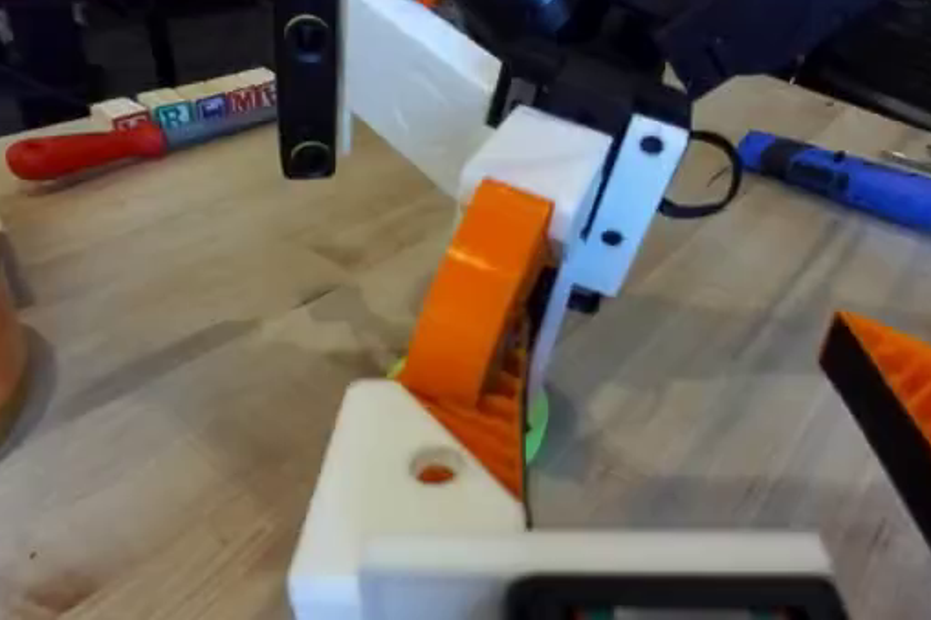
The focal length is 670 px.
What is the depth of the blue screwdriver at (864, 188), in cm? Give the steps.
Physical size ≈ 4.2 cm
Endpoints: (859, 207), (872, 161)
Apparent size = √((872 - 859)² + (207 - 161)²) = 48 px
Distance = focal length · physical size / apparent size = 670 · 4.2 / 48 = 58.6 cm
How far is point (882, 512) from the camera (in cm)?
35.3
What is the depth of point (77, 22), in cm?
127.9
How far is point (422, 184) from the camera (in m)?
0.557
